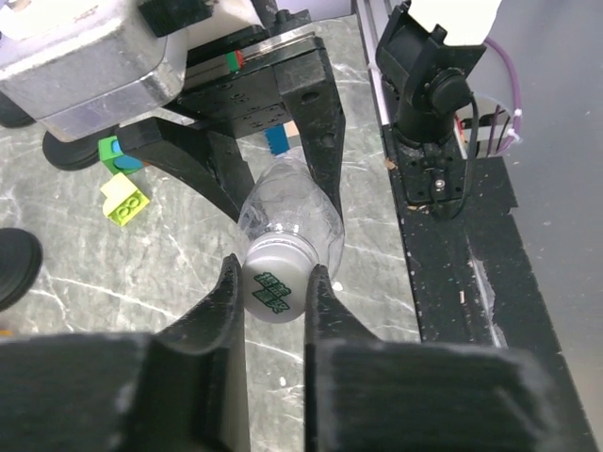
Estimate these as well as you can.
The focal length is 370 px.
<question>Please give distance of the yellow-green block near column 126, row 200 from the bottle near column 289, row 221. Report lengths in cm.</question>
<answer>~34.3 cm</answer>
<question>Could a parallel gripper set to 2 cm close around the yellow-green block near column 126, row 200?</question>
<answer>No</answer>
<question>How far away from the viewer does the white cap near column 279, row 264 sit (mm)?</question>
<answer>~138 mm</answer>
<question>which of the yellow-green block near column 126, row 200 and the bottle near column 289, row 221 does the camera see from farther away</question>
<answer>The yellow-green block</answer>
